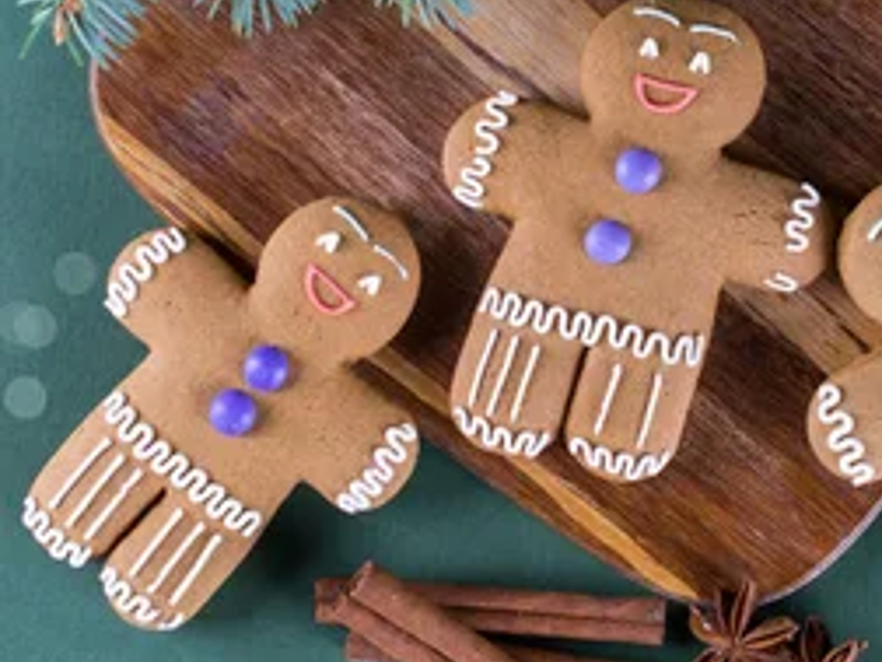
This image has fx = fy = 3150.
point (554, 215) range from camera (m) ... 0.69
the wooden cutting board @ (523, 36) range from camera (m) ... 0.71
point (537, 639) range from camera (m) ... 0.72
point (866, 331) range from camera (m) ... 0.71
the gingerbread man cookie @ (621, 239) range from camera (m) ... 0.68
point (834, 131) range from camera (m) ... 0.71
